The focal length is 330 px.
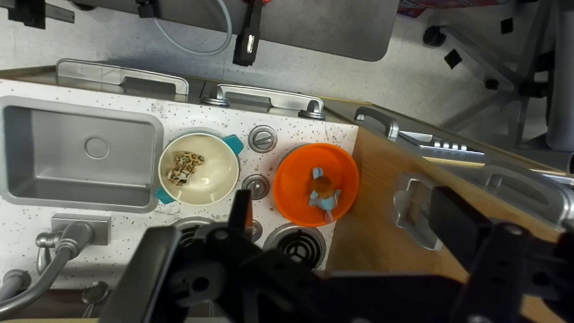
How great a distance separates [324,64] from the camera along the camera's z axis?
112.3cm

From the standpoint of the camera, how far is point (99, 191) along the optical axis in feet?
2.007

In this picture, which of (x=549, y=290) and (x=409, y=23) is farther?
(x=409, y=23)

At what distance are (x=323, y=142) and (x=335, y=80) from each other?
587 millimetres

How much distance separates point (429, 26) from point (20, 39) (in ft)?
4.254

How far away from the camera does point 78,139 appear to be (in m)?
0.599

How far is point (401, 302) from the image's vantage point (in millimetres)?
85

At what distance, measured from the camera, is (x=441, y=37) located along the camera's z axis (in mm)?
1146

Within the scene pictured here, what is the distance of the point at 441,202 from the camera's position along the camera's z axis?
151mm

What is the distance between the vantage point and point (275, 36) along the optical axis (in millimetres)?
393

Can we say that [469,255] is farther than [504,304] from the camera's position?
Yes

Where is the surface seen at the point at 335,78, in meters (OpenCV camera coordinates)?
(0.171, -0.290, 1.143)

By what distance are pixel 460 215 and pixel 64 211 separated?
0.643 meters

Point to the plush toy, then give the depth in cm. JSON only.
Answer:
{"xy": [323, 192], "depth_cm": 60.7}

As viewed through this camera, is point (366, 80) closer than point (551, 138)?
No

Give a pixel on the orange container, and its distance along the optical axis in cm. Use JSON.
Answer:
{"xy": [289, 188], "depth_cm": 61.2}

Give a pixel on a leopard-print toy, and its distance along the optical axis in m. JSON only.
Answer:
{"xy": [185, 168], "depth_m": 0.540}

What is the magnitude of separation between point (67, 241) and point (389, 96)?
1.051m

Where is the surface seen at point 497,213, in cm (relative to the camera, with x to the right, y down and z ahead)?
(20.0, 4.9, 31.1)

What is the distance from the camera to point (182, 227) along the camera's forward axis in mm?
623
